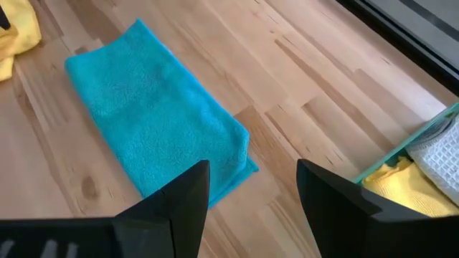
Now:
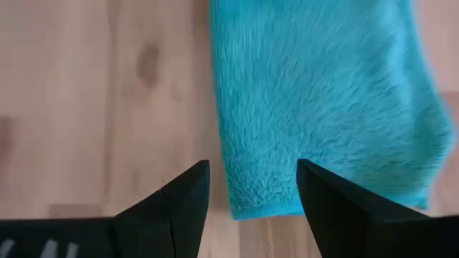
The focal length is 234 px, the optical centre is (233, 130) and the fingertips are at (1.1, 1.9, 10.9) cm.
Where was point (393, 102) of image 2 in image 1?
[215, 133]
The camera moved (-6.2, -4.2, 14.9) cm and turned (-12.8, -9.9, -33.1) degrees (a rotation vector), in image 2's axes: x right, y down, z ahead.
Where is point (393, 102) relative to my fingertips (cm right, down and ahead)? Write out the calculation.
In image 1: (215, 133)
Lens distortion: small
With the camera's turn undone = (215, 133) rotated by (12.8, 9.9, 33.1) degrees = (270, 84)
Parallax in x = 270 - 393 = -123 px
Pixels from centre = 270 - 233 = 37 px
Depth = (focal length * move right - pixels from centre * move ahead) / parallax = (234 * (-6.2) - 37 * 14.9) / (-123) = (-1450.8 - 551.3) / (-123) = -2002.1 / (-123) = 16.3 cm
Right of the camera ~ 11.3 cm
Down from the camera ~ -1.9 cm
Offset = (right, down, depth) - fingertips = (11.3, -1.9, 16.3) - (1.1, 1.9, 10.9) = (10.2, -3.8, 5.4) cm
Between the fingers? no
